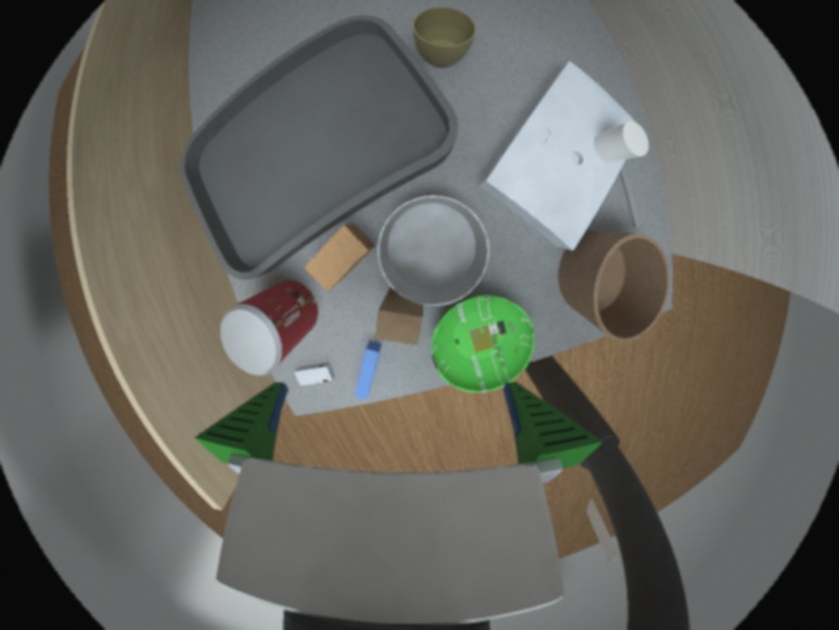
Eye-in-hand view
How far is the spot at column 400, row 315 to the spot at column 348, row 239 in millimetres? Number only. 93
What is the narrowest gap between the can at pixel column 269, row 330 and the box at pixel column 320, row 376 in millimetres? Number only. 45
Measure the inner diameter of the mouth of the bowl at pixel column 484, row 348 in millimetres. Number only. 115
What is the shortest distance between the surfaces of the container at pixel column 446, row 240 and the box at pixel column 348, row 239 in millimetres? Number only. 11
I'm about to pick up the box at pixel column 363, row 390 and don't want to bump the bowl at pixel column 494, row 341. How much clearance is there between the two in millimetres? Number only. 61
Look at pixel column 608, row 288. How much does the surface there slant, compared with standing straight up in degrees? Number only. 90
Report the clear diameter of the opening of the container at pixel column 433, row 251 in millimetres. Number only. 102
